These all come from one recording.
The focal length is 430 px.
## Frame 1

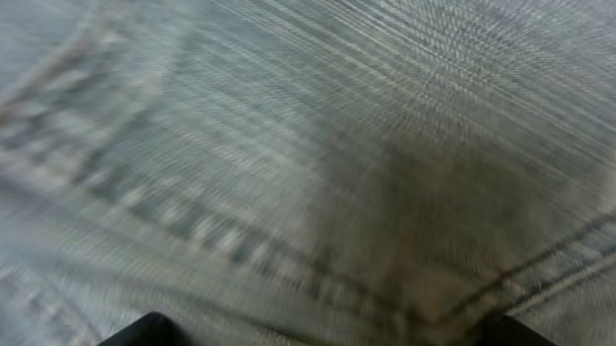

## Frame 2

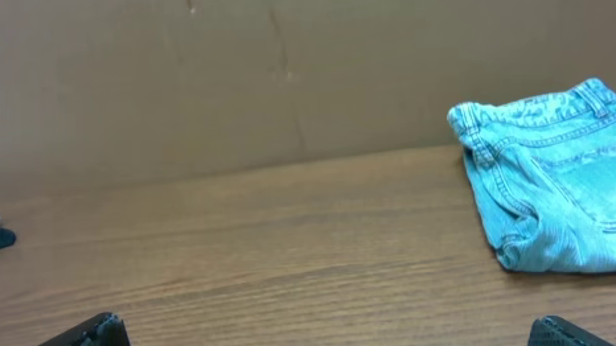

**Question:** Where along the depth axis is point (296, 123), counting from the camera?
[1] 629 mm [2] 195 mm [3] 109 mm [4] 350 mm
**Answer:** 1

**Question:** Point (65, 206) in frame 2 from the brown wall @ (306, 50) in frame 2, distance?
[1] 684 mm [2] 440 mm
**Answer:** 2

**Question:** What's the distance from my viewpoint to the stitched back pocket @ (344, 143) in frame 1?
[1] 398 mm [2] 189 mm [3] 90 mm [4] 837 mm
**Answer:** 3

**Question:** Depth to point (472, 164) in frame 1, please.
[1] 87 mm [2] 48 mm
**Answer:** 1

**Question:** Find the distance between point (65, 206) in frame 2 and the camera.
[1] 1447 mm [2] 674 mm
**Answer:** 2

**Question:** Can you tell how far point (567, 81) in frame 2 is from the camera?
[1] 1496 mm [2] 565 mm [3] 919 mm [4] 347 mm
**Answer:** 2

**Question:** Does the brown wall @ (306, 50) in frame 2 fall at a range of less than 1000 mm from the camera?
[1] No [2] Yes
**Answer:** 2

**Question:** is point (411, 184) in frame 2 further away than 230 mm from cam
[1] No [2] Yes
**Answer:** 2

